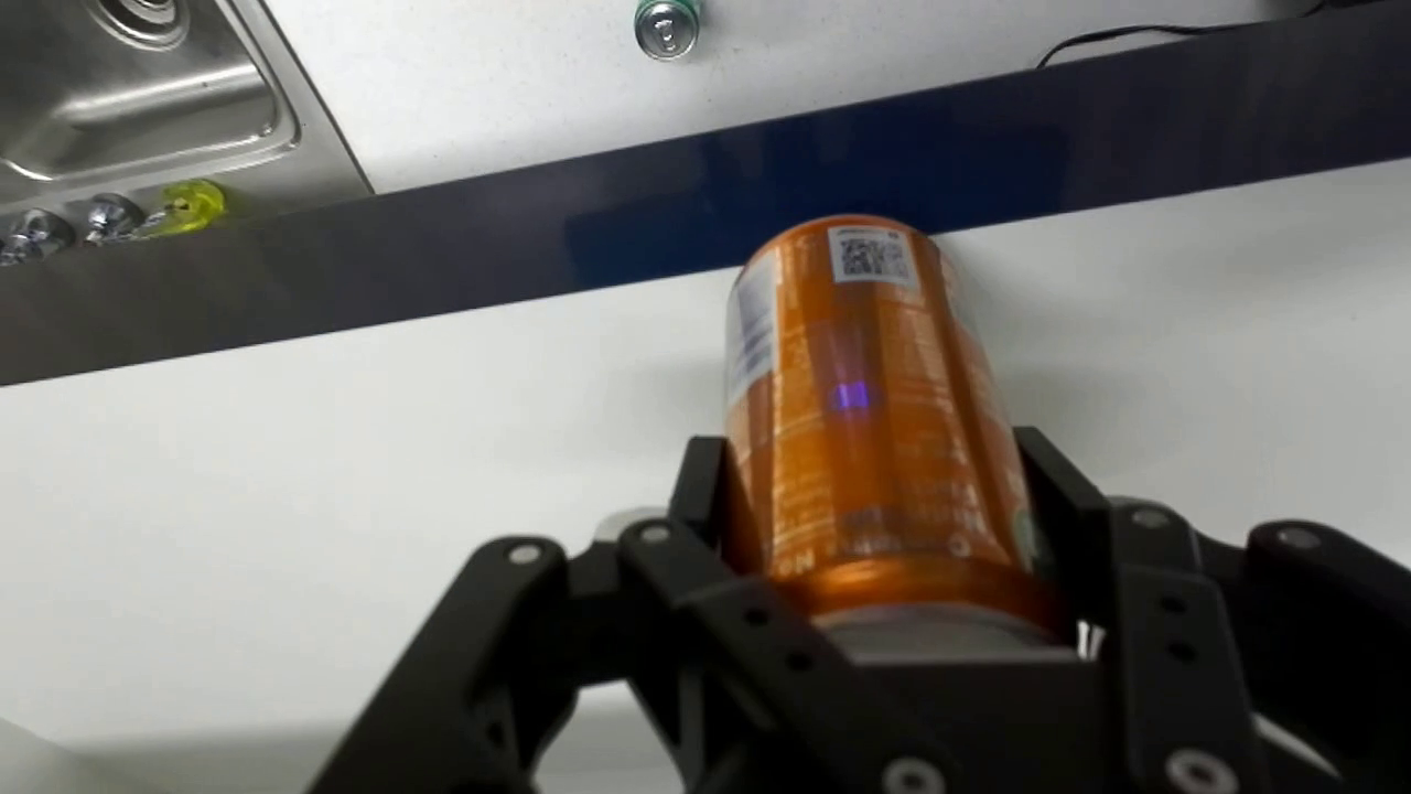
Does the can measure less than 12 cm from side to side? (yes/no) Yes.
Depth estimate for the can, please. Answer in a sentence. In this image, the depth of the can is roughly 14.6 cm.
